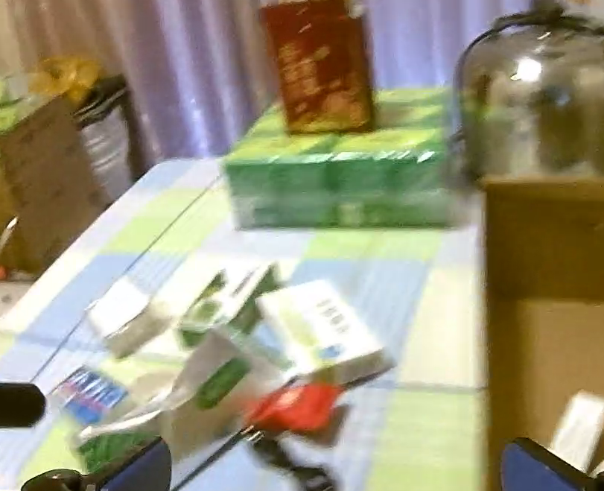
- Give the 3D distance separating the point at (370,259) and the point at (533,78). Round it.
- approximately 11in
- For this photo, is the point at (127,24) or the point at (16,359) closer to the camera?
- the point at (16,359)
- Is the point at (533,78) farther from the camera than the point at (499,8), or is it the other way around?
- the point at (499,8)
- am i right that the point at (68,393) is further from camera than the point at (33,82)
Reply YES or NO.
- NO
